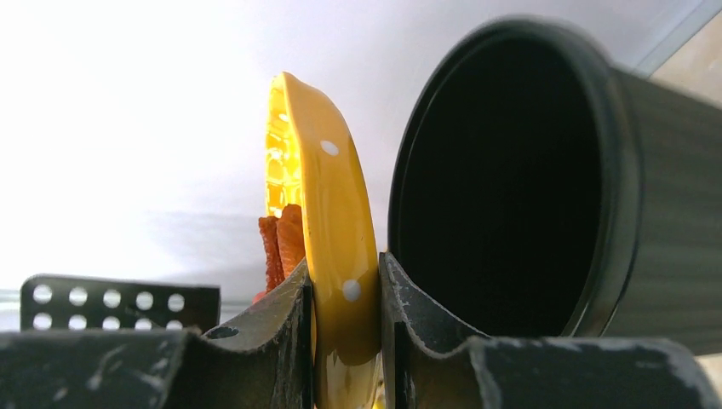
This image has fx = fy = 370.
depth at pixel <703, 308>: 0.180 m.
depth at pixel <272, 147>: 0.235 m.
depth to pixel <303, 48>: 0.396 m.
